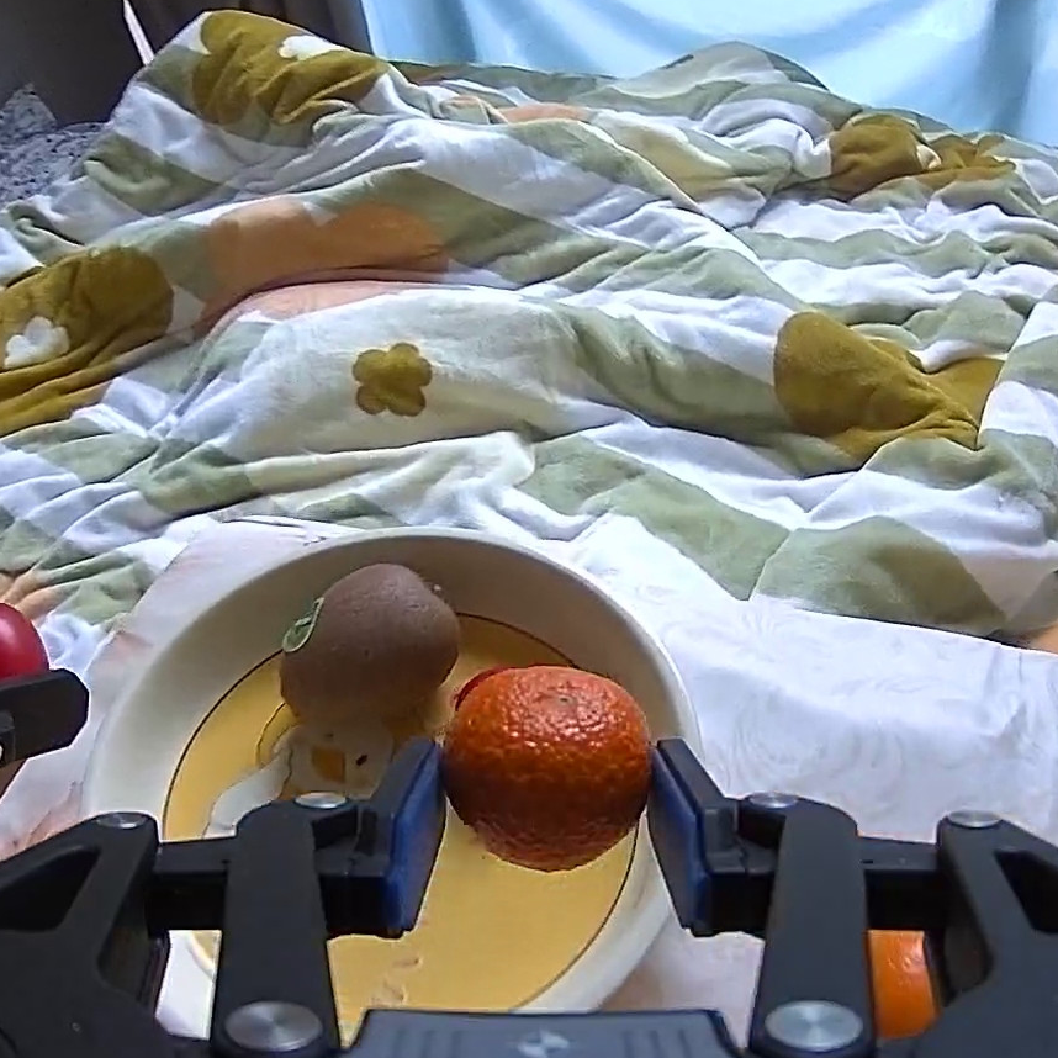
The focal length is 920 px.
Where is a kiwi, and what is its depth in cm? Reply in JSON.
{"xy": [374, 644], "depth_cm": 27.8}
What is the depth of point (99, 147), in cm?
89.3
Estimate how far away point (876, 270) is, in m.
0.786
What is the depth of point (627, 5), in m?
1.225
